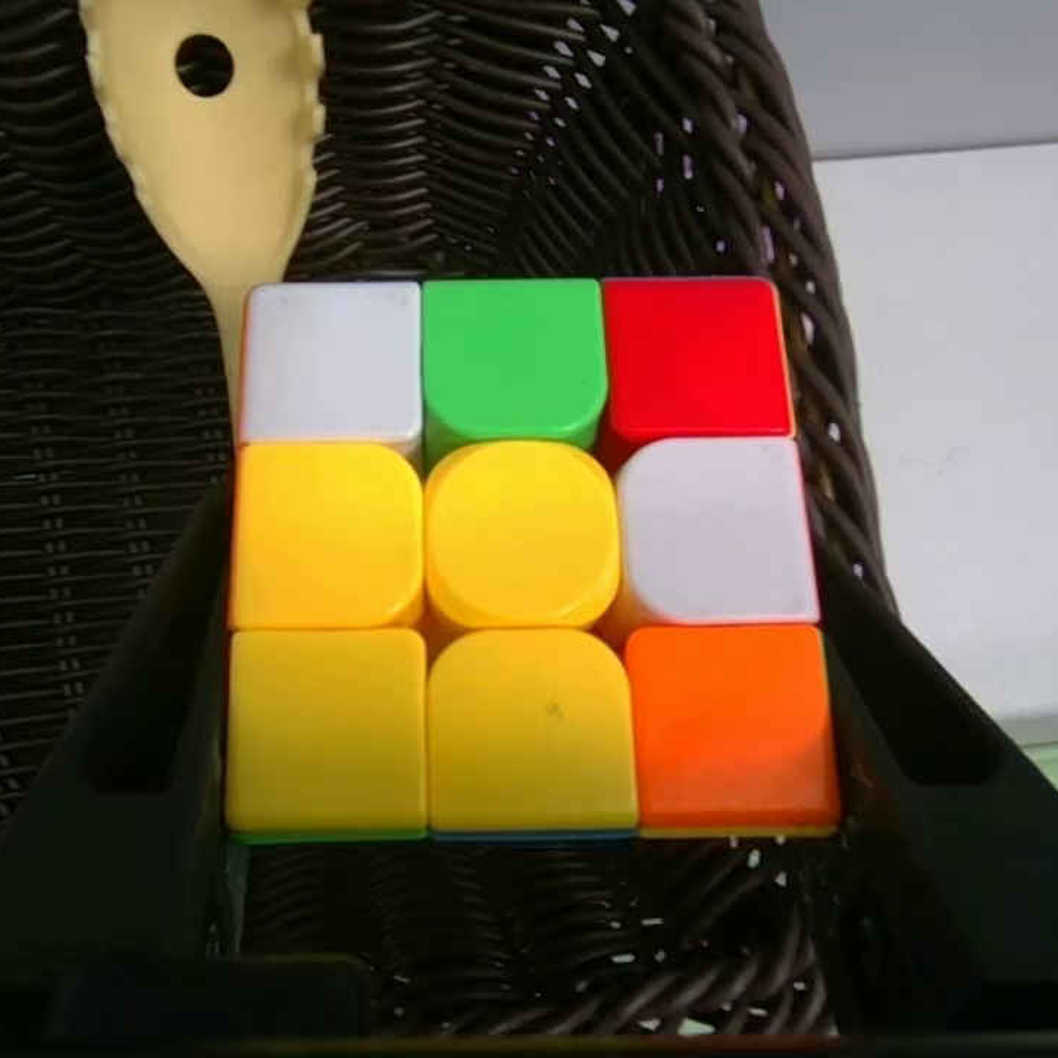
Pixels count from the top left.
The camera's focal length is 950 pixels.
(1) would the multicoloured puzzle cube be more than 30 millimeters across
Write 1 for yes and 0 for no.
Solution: 1
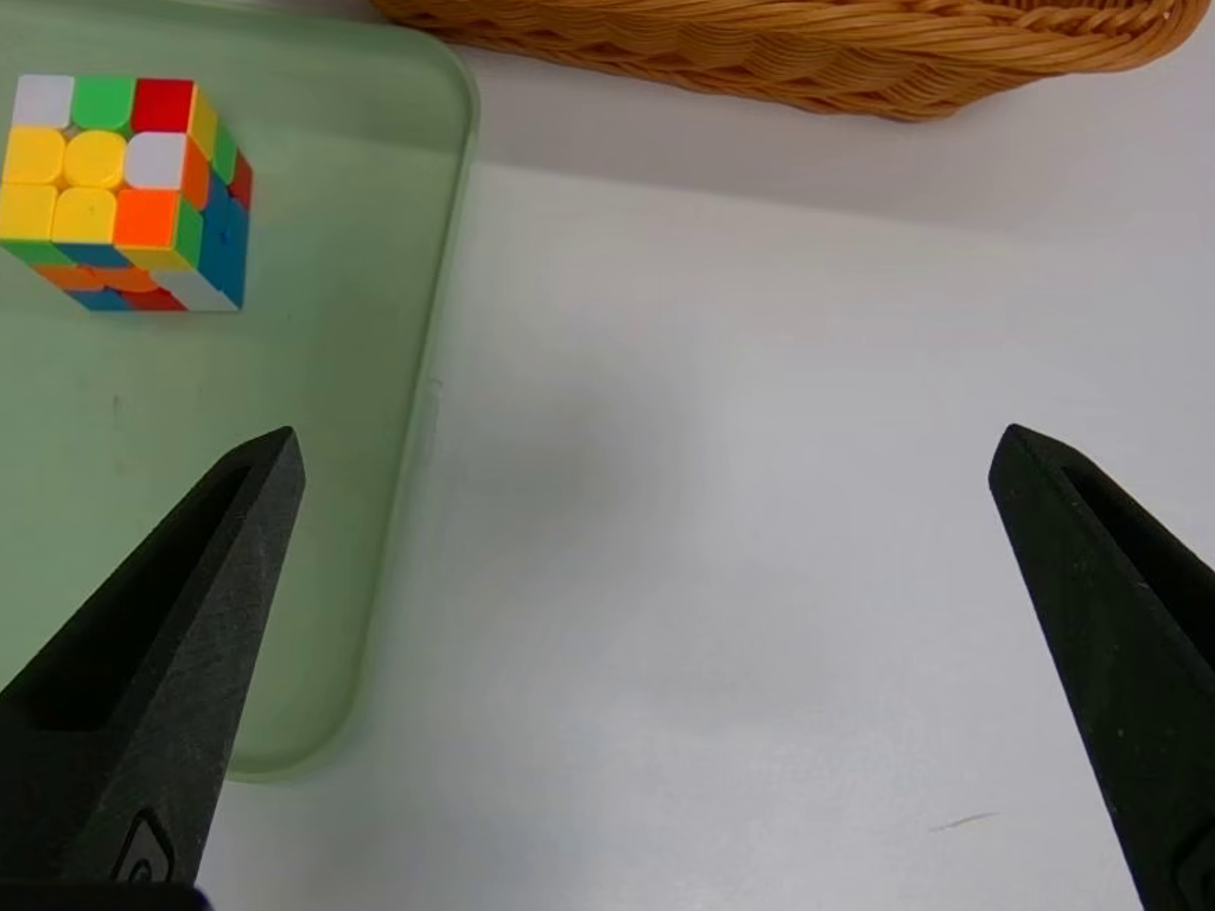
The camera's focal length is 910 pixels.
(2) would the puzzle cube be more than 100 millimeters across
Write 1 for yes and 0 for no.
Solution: 0
